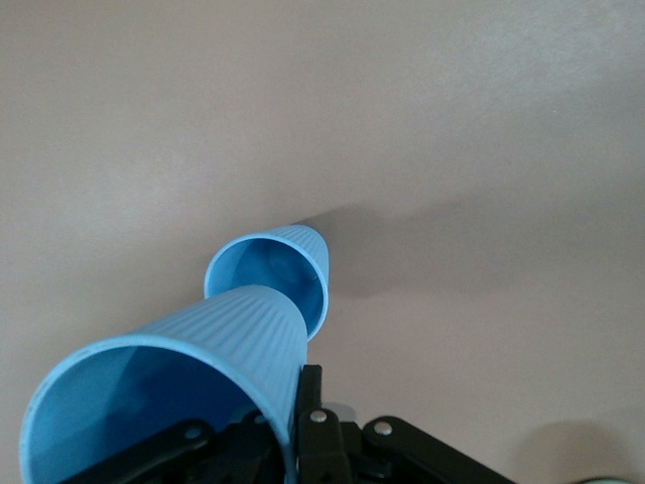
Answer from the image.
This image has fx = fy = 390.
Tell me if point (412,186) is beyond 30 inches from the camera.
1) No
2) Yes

1) No

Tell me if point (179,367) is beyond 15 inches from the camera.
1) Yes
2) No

2) No

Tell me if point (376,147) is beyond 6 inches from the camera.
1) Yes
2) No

1) Yes

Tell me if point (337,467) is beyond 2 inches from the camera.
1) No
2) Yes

2) Yes

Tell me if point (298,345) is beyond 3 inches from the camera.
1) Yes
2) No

1) Yes

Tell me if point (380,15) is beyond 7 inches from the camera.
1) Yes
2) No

1) Yes

